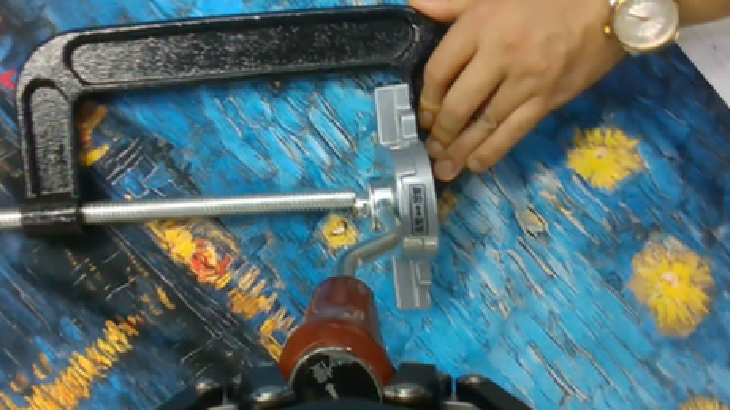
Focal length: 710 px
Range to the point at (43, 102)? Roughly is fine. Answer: 456mm
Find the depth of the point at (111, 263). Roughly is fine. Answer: 480mm
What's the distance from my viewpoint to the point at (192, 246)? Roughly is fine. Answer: 484mm
